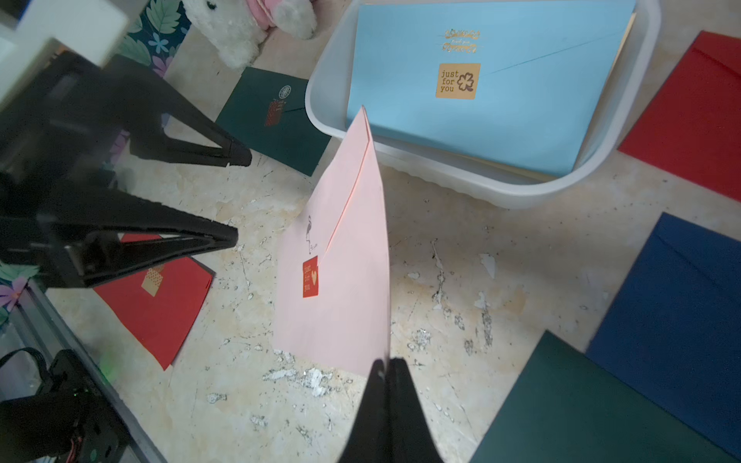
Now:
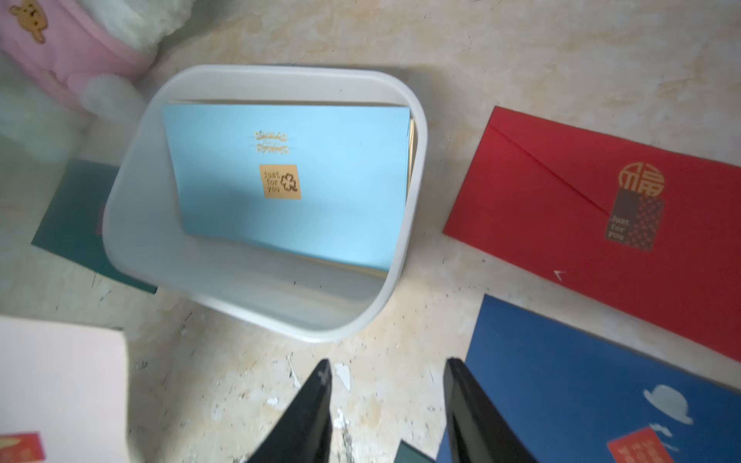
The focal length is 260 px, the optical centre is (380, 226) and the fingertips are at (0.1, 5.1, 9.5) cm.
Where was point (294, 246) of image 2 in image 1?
[455, 144]
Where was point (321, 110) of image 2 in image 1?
[525, 4]
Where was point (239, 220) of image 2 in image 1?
[404, 116]
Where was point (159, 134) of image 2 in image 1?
[350, 35]
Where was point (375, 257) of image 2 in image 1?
[542, 159]
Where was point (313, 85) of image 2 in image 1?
out of view
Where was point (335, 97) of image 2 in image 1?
out of view
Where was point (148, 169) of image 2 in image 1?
[333, 66]
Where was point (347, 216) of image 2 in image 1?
[522, 117]
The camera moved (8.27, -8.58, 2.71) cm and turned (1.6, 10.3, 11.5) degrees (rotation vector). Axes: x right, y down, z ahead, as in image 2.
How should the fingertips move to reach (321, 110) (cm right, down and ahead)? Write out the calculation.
Match in image 1: (525, 4)
Lens distortion: small
Corrected for the turn = (525, 4) rotated by (-1.6, -10.3, -11.5) degrees = (426, 12)
Shift in x = 426 − 321 = 105 px
Pixels from centre = 426 − 380 = 46 px
Depth = (focal length × move right − pixels from centre × move ahead) / shift = (260 × 8.27 − 46 × 2.71) / 105 = (2150.2 − 124.66) / 105 = 2025.54 / 105 = 19.3 cm
Right of the camera ≈ -4.4 cm
Down from the camera ≈ -8.0 cm
Offset = (right, down, depth) − fingertips = (-4.4, -8.0, 19.3) − (0.1, 5.1, 9.5) = (-4.5, -13.1, 9.8) cm
Between the fingers? no
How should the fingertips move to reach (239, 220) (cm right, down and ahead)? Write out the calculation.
Match in image 1: (404, 116)
Lens distortion: small
Corrected for the turn = (404, 116) rotated by (-1.6, -10.3, -11.5) degrees = (336, 126)
Shift in x = 336 − 239 = 97 px
Pixels from centre = 336 − 380 = -44 px
Depth = (focal length × move right − pixels from centre × move ahead) / shift = (260 × 8.27 − (-44) × 2.71) / 97 = (2150.2 − (-119.24)) / 97 = 2269.44 / 97 = 23.4 cm
Right of the camera = (x − centre x) × depth / focal length = (239 − 380) × 23.4 / 260 = -12.7 cm
Down from the camera = (y − centre y) × depth / focal length = (220 − 226) × 23.4 / 260 = -0.5 cm
Offset = (right, down, depth) − fingertips = (-12.7, -0.5, 23.4) − (0.1, 5.1, 9.5) = (-12.8, -5.6, 13.9) cm
Between the fingers? no
